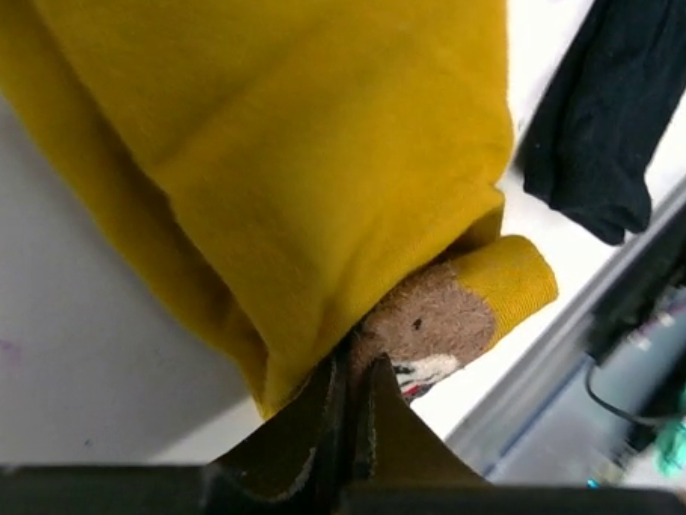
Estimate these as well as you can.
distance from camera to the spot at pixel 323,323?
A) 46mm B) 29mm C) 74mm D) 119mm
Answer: D) 119mm
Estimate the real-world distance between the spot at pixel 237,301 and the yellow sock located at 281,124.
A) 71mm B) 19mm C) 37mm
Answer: C) 37mm
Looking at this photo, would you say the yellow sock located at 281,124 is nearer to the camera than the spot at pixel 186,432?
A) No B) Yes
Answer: B) Yes
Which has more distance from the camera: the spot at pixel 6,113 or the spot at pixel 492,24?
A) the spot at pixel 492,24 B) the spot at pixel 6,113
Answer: A) the spot at pixel 492,24
